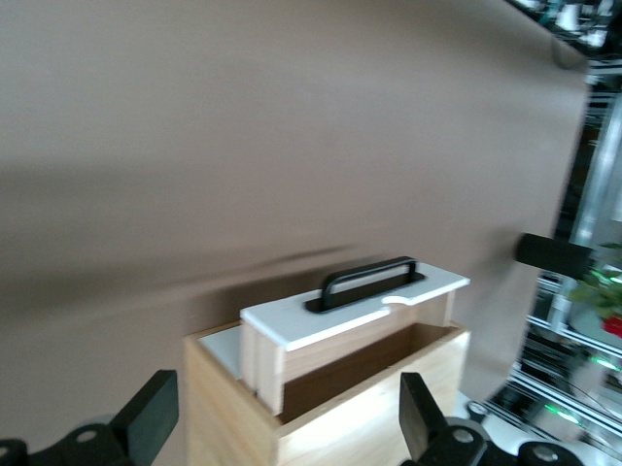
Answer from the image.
Q1. How far does the camera sit from the handle near <370, 269>?
[1] 44.4 cm
[2] 67.1 cm
A1. [1]

Q2. Relative to my fingertips, how far to the side is the handle near <370, 269>?
[1] right by 7.6 cm
[2] left by 7.6 cm
A2. [1]

